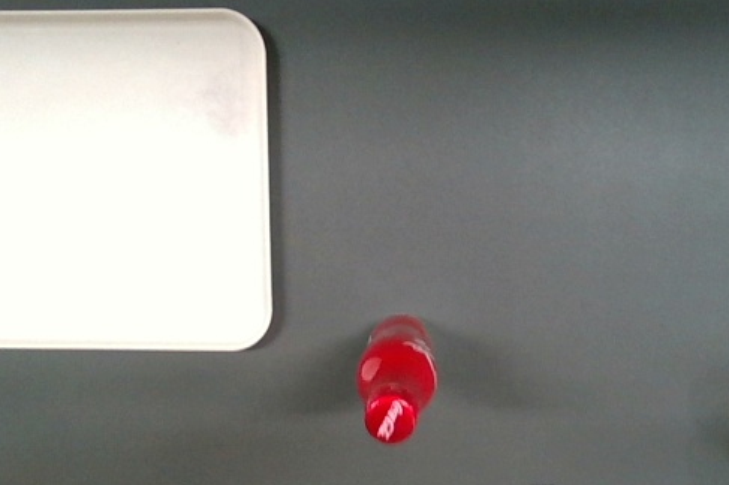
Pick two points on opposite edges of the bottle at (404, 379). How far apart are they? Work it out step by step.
Actual size ≈ 5.0 cm
Endpoints: (357, 379), (436, 379)
Size in pixels = 436 − 357 = 79 px
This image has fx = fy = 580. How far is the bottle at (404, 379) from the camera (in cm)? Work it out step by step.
Depth = focal length × actual size / size in pixels = 580 × 5.0 / 79 = 36.7 cm
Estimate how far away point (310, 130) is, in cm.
45.6
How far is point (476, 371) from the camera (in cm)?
47.8
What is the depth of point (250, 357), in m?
0.481
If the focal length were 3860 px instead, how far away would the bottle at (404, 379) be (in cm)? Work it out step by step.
Depth = focal length × actual size / size in pixels = 3860 × 5.0 / 79 = 244.3 cm
